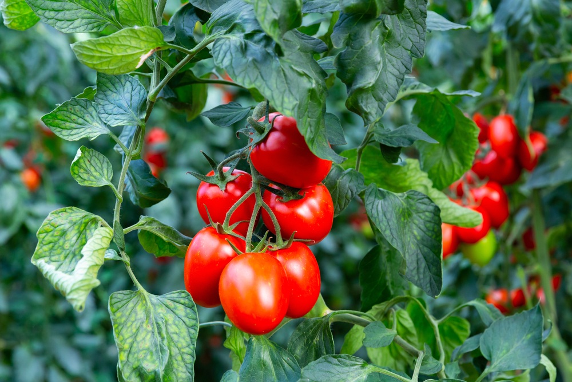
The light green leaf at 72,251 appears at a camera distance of 55 cm.
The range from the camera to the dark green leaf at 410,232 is 62 cm.
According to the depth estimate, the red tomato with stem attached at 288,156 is 56 cm from the camera.
